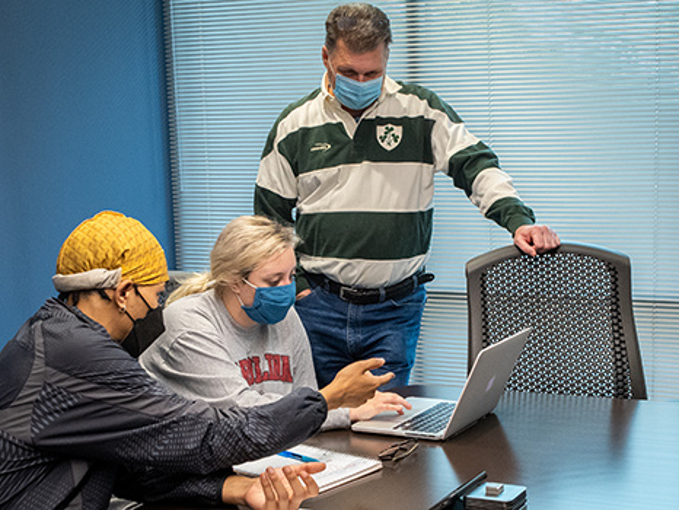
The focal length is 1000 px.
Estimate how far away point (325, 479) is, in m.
1.870
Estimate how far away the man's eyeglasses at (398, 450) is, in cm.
196.3
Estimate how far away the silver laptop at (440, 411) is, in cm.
212.9
